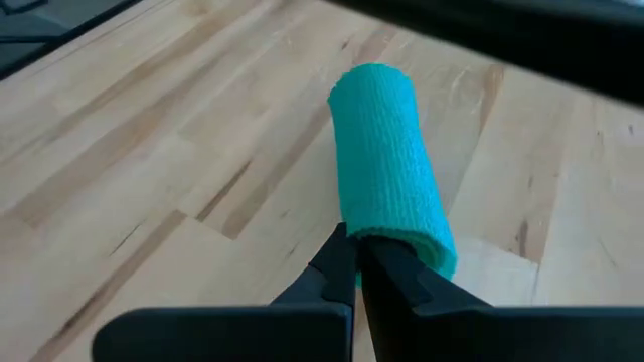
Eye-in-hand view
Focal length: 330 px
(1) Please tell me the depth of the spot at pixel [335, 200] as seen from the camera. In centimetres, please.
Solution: It's 17 cm away.
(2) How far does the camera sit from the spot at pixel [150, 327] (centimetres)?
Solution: Estimated at 4 cm.
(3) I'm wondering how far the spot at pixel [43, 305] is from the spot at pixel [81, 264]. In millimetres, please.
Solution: Straight line: 21 mm.
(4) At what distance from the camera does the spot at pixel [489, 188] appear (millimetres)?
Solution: 166 mm or so.
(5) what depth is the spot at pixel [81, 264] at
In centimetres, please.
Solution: Depth: 16 cm.
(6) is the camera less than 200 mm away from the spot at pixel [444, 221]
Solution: Yes
